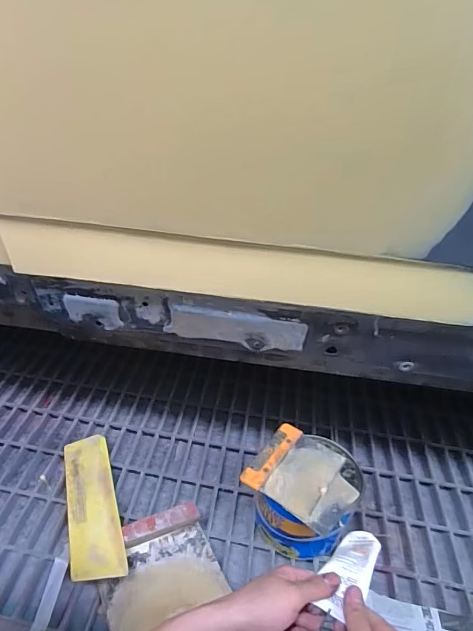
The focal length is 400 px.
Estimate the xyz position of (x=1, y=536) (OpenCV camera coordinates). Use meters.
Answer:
(-0.456, 0.432, 0.654)

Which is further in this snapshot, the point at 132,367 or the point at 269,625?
the point at 132,367

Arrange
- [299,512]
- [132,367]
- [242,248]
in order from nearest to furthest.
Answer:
[242,248] → [299,512] → [132,367]

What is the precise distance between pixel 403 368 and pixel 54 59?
0.566 m

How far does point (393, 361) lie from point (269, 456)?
0.242 meters

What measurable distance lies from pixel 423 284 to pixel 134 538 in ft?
1.919

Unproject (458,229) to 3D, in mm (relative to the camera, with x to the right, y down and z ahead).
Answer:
(220, -76, 472)

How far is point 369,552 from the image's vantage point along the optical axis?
0.419m

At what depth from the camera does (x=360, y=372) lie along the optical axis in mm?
663

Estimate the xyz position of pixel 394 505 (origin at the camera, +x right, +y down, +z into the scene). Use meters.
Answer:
(0.315, 0.402, 0.815)

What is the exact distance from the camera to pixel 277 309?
54.5 centimetres

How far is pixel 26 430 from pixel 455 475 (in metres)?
0.987

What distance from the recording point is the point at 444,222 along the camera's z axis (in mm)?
468

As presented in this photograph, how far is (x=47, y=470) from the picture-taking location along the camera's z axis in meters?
0.786

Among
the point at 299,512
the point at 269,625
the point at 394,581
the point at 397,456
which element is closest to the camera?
the point at 269,625

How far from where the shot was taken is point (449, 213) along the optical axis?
18.30 inches

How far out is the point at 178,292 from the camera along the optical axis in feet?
1.761

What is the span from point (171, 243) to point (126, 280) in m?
0.076

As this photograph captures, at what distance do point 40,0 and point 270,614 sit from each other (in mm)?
621

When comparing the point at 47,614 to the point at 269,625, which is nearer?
the point at 269,625

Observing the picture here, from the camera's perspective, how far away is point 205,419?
971 mm

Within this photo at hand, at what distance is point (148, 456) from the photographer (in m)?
0.865

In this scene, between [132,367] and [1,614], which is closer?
[1,614]
